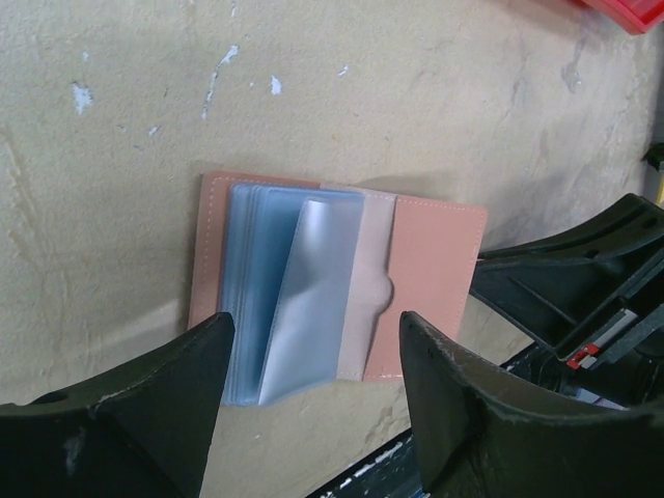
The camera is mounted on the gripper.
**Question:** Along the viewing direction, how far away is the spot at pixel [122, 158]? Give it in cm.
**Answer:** 13.8 cm

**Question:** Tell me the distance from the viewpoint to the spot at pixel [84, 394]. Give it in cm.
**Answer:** 7.2 cm

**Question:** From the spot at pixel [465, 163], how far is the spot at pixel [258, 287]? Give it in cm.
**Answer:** 16.5 cm

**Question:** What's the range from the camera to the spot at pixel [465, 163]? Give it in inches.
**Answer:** 10.2 in

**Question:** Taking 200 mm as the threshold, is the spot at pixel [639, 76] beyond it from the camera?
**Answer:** yes

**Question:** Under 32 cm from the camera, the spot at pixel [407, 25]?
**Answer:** yes

